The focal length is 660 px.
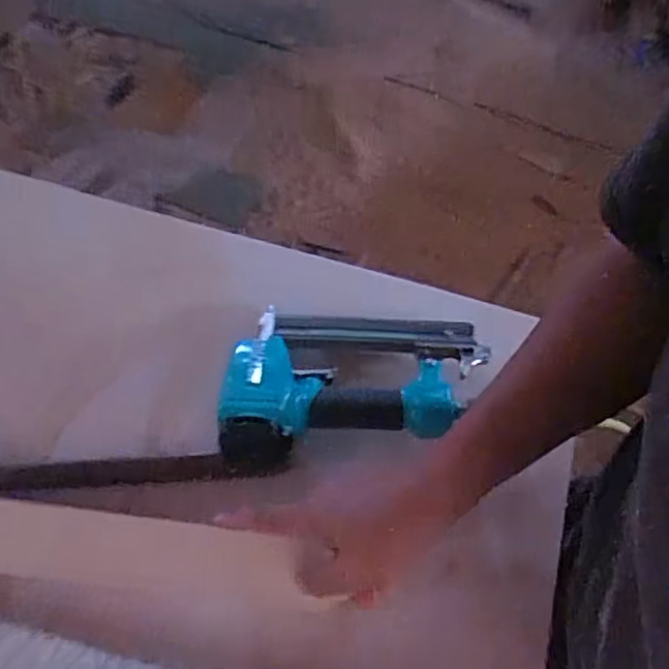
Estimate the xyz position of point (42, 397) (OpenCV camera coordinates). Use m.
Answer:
(-0.255, 0.057, 0.588)

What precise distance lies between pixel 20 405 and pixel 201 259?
21.0cm

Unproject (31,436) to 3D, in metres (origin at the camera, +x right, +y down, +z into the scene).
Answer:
(-0.262, 0.090, 0.580)

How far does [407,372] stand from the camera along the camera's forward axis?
588mm

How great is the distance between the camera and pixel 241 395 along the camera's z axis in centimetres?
52.8

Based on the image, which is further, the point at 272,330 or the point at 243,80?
the point at 272,330

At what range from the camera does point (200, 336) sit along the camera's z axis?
0.634 m

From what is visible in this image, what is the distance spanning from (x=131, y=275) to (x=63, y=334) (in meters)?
0.080

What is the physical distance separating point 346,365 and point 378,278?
0.417 ft

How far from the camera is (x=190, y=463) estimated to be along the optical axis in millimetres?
558

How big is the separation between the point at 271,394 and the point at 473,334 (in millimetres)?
201

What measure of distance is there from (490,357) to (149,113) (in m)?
0.354

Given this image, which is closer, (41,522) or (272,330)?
(41,522)

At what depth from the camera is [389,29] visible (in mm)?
439

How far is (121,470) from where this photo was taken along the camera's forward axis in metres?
0.552

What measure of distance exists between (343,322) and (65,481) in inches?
11.01

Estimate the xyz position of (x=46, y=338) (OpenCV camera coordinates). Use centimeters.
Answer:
(-25.3, 0.5, 59.4)

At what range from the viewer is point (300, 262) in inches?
26.97

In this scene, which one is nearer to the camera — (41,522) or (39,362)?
(41,522)

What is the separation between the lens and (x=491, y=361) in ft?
1.941

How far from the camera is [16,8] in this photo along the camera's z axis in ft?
1.465
